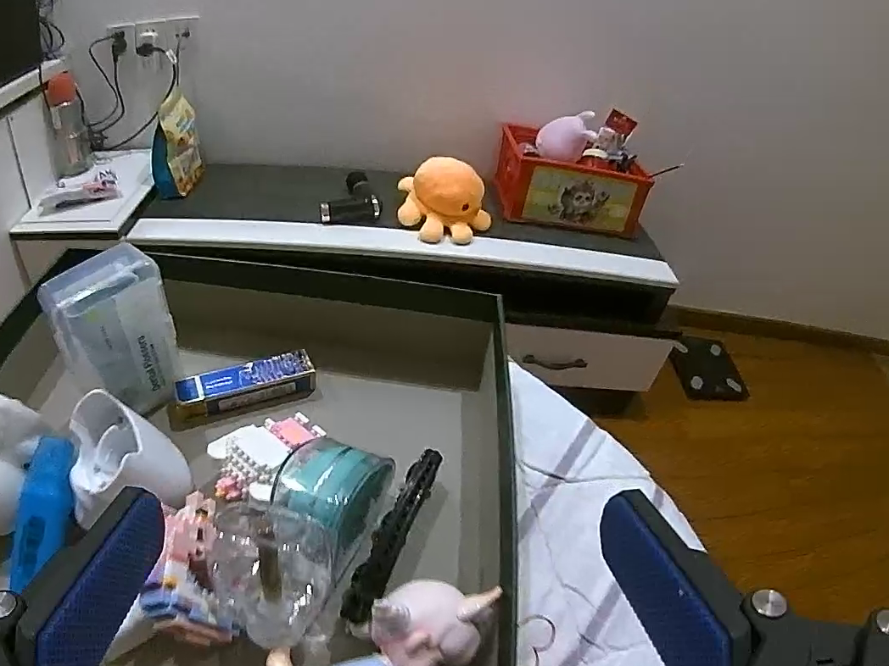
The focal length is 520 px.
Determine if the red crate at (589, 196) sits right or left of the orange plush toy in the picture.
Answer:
right
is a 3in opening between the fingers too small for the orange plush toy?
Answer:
Yes
